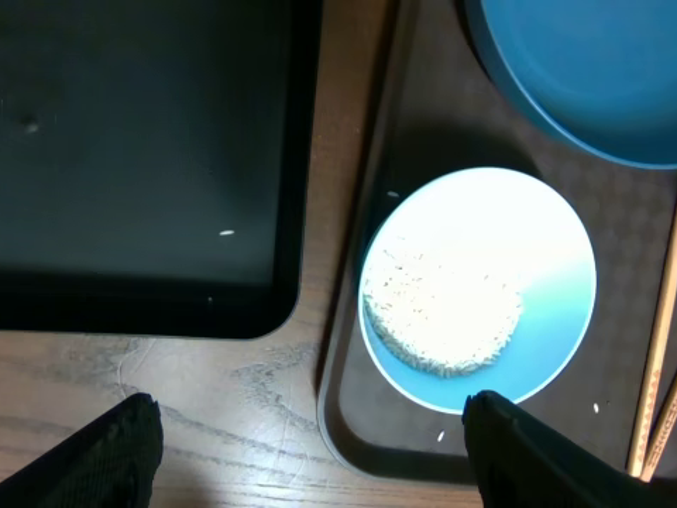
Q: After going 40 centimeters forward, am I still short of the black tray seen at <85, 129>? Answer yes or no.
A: No.
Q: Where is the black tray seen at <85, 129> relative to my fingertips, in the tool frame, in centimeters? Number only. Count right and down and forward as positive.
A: [-11.1, -2.9, +16.0]
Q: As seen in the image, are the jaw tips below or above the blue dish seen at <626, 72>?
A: Below.
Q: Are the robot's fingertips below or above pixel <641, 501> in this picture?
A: Above.
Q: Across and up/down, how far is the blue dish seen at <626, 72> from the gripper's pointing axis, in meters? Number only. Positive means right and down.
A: [+0.183, -0.052]
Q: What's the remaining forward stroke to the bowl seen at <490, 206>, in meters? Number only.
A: 0.152
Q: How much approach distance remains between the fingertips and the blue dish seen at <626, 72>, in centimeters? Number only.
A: 21.0
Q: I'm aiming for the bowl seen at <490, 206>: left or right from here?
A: right
